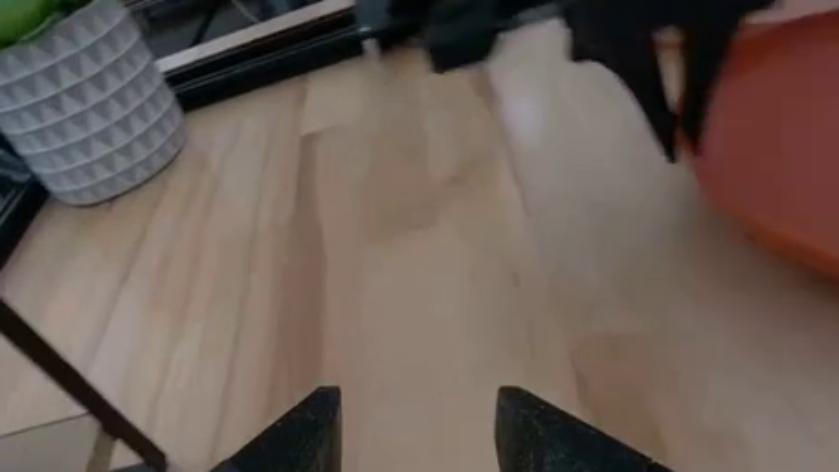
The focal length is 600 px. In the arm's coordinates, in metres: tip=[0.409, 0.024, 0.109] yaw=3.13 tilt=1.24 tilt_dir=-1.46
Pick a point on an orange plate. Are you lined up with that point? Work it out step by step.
Orange plate: pixel (825, 164)
Spot straight below the gripper: below the image
Error right in the image ≈ 0.170 m
Error up in the image ≈ 0.175 m
Image right, in the arm's axes = (cos(yaw), sin(yaw)) = (cos(3.13), sin(3.13)) = (-1.000, 0.012)
Image up, in the arm's axes = (-sin(yaw), cos(yaw)) = (-0.012, -1.000)
Move = error right · image right + error up · image up = 0.170 · (-1.000, 0.012) + 0.175 · (-0.012, -1.000) = (-0.172, -0.173) m
Target = tip + move = (0.409, 0.024) + (-0.172, -0.173) = (0.237, -0.149) m
Distance to move = √((-0.172)² + (-0.173)²) = 0.244 m
Lined up (within 0.02 m)? 0.244 ≥ 0.02, so no
